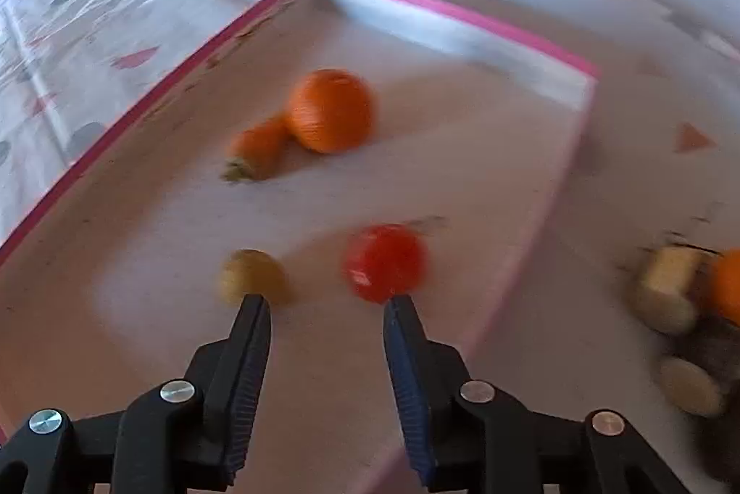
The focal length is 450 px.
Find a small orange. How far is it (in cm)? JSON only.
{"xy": [329, 109], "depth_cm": 18.8}
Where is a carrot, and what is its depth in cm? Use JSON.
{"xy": [253, 154], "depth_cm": 19.7}
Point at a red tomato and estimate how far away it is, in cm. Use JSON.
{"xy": [385, 259], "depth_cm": 15.6}
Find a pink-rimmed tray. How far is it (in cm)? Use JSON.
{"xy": [96, 305], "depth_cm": 18.5}
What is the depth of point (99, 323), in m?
0.180
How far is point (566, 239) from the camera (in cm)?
17.6
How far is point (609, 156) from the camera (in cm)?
19.6
